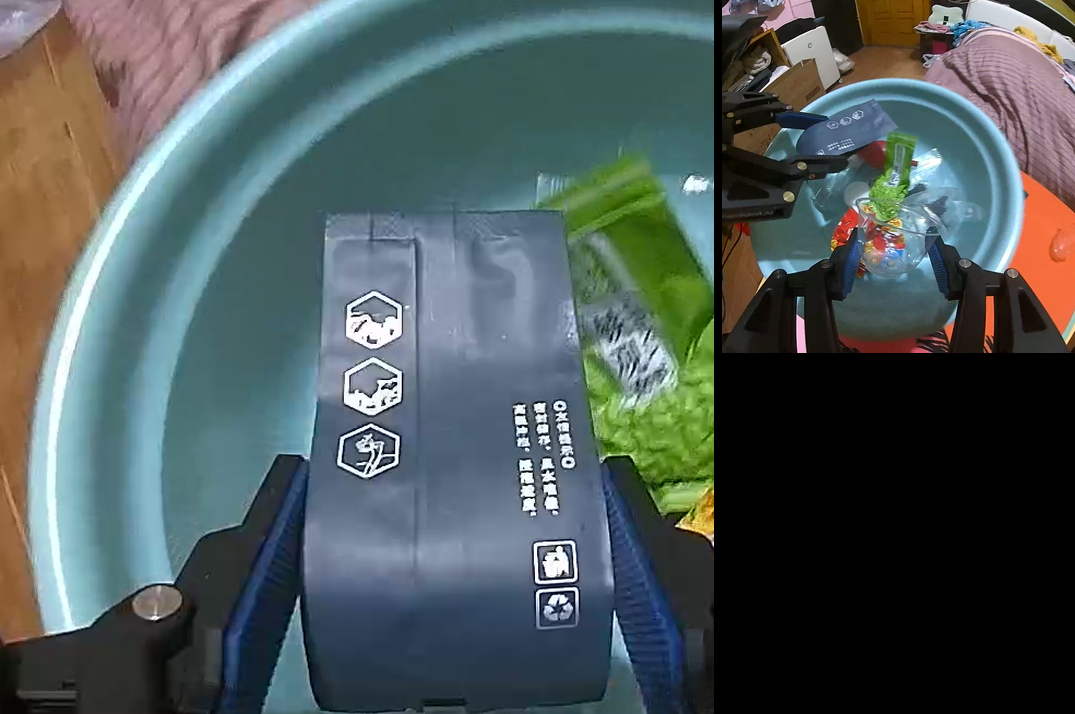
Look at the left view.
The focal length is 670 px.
Give me the depth of the surface at (387, 615).
That's 0.100 m.

Estimate the camera's range to the pale blue basin at (110, 310).
Approximately 0.144 m.

Does the camera see the surface at (360, 42) from a shorter distance than the surface at (406, 472)? Reply YES or NO.
NO.

Say which is nearer to the lens: the dark blue pouch at (453, 475) or the surface at (44, 56).
It looks like the dark blue pouch at (453, 475) is nearer.

Measure the surface at (68, 79) to the surface at (387, 615), straight line.
It comes to 1.375 m.

Order the surface at (68, 79) and the surface at (601, 554) by distance to the camera: which is closest?
The surface at (601, 554) is closest.

Depth reading at the surface at (639, 103)?
Roughly 0.183 m from the viewpoint.

